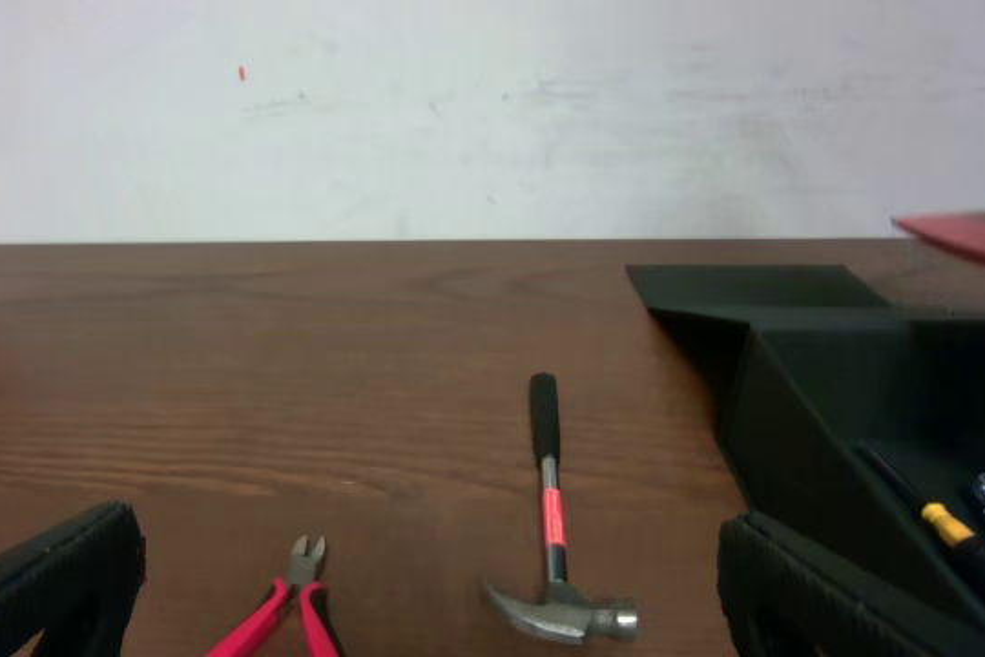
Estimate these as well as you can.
### is the screwdriver at (978,559) on the gripper's right side
Answer yes or no.
yes

### Along the approach direction, how far is the screwdriver at (978,559) past the fingertips? In centimetres, please.
11.9 centimetres

